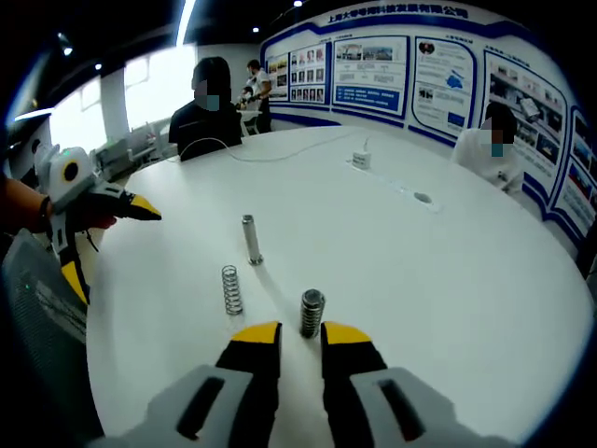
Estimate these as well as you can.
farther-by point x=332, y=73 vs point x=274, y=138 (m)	1.436
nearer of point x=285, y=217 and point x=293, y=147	point x=285, y=217
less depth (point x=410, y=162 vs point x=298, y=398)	point x=298, y=398
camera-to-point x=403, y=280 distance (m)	0.192
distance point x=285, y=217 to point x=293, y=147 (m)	0.370
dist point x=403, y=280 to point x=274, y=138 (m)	0.669
